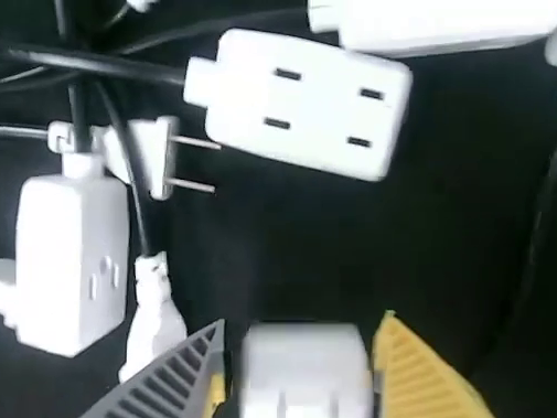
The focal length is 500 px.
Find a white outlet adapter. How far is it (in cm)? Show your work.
Pixel: (291, 99)
Edges: (187, 75), (400, 125)
Apparent size = sqrt((400 - 187)^2 + (125 - 75)^2) = 219 px
Real size ≈ 5.6 cm
Distance from the camera = focal length * real size / apparent size = 500 * 5.6 / 219 = 12.8 cm
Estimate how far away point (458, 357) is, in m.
0.16
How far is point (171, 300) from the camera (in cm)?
15.4
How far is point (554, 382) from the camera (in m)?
0.15
